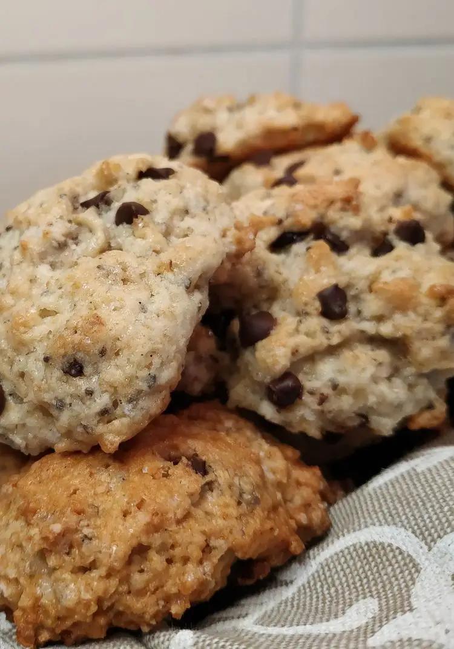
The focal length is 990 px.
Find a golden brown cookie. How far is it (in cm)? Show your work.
Location: (252, 129)
Edge pixels: (167, 140), (356, 115)
Apparent span = √((356 − 167)² + (140 − 115)²) = 191 px
True span ≈ 5.7 cm
Distance from the camera = focal length × true span ÷ apparent span = 990 × 5.7 ÷ 191 = 29.5 cm
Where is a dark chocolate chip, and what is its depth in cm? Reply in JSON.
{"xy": [219, 325], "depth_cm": 25.8}
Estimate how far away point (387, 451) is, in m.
0.266
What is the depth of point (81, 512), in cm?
22.2
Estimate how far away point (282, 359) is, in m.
0.242
